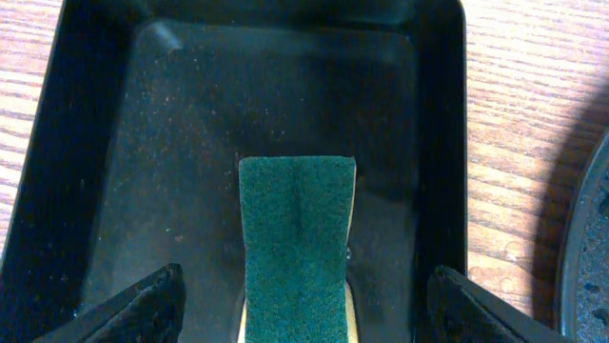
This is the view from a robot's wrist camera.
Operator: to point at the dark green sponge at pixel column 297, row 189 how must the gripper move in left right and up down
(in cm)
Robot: Left 0.4 cm, up 0.2 cm
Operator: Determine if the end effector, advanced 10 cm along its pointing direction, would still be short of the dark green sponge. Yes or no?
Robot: No
